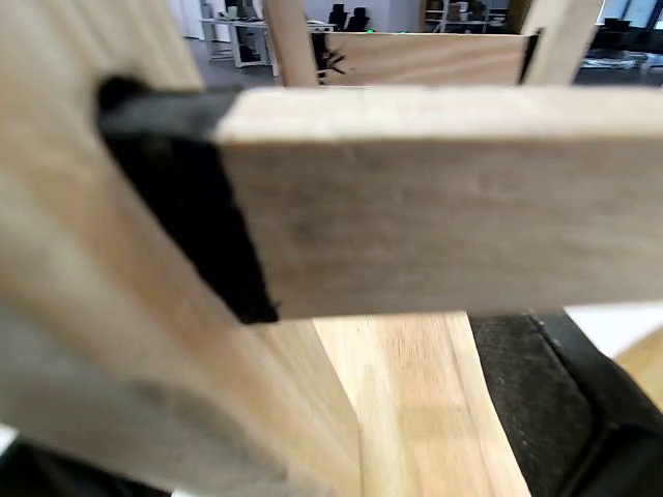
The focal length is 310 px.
How far away does the point at (132, 191) sit from the point where this was shot?
=> 4.1 cm
How far away does the point at (54, 405) sit from the point where this was shot?
=> 4.0 cm
How far away does the point at (203, 329) sit from the point where this was shot?
=> 4.9 cm
